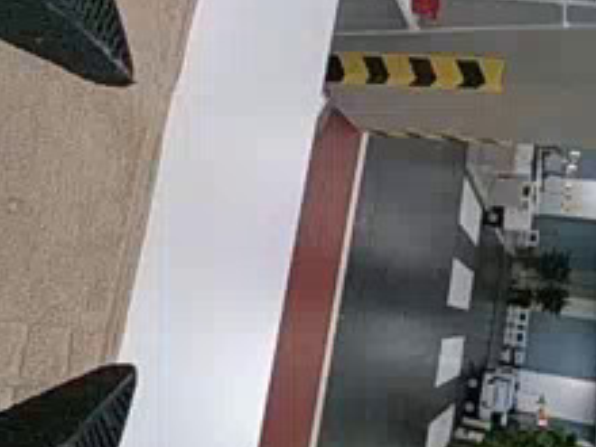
[request] Now determine: the surface at [20, 269] or the surface at [353, 17], which is farther from the camera? Format: JSON
[reply] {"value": "surface at [353, 17]"}
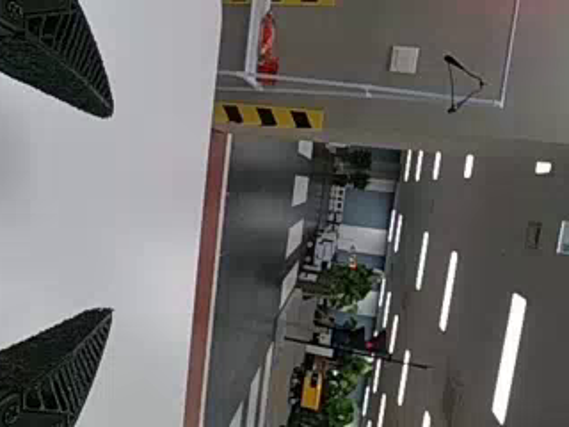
[request] Now determine: the surface at [447, 175] or the surface at [342, 132], which is farther from the camera? Format: JSON
[reply] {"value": "surface at [447, 175]"}
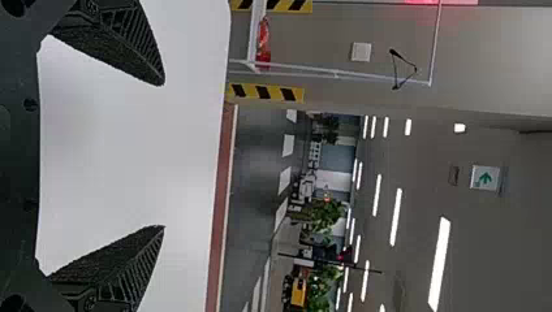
[request] Now determine: the surface at [236, 187] or the surface at [297, 121], which is farther from the camera? Format: JSON
[reply] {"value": "surface at [297, 121]"}
